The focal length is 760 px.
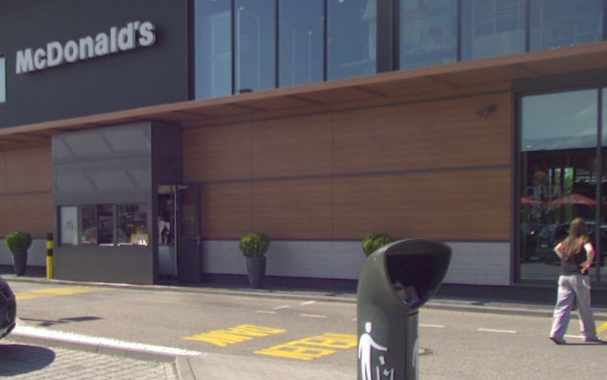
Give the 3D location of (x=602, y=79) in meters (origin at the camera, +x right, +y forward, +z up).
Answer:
(4.84, 13.80, 1.75)

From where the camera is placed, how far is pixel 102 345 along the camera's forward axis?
961 centimetres

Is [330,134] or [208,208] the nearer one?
[330,134]

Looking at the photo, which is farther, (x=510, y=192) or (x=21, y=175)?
(x=21, y=175)

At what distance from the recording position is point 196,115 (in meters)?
17.2

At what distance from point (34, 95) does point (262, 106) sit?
886 centimetres

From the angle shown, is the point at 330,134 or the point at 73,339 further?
the point at 330,134

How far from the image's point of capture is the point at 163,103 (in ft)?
62.1

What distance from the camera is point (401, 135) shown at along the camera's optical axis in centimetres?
1564

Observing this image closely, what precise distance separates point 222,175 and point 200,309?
425 centimetres

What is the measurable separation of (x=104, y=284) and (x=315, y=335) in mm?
8802

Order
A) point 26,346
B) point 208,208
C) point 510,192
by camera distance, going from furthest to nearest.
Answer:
point 208,208
point 510,192
point 26,346

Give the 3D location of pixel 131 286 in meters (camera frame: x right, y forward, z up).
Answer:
(-4.13, 17.86, -2.24)

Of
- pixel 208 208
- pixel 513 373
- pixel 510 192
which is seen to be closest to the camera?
pixel 513 373

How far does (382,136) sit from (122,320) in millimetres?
6449

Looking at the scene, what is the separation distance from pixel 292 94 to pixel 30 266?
10.8 m

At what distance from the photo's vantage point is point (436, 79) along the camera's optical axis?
1415 cm

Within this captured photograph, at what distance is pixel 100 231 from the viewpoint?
19.1 metres

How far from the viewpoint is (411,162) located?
15491 millimetres

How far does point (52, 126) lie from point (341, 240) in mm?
9684

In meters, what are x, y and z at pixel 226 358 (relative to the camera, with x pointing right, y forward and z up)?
(-0.90, 8.77, -1.91)

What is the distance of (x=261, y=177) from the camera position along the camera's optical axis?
57.0 feet

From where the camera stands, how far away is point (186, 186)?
18456 millimetres
